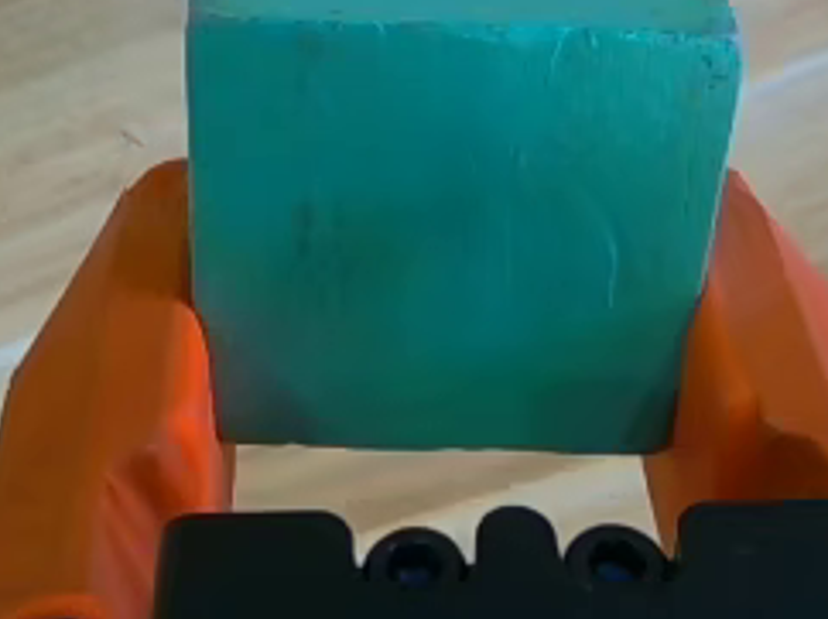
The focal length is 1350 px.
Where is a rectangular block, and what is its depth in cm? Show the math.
Location: (463, 66)
Edge pixels: (194, 148), (724, 158)
Apparent span = sqrt((724 - 194)**2 + (158 - 148)**2) = 530 px
Actual span ~ 3.9 cm
Depth = focal length * actual span / apparent span = 1350 * 3.9 / 530 = 9.9 cm
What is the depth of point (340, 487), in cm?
34.9
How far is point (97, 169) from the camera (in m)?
0.304
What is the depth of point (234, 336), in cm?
11.1
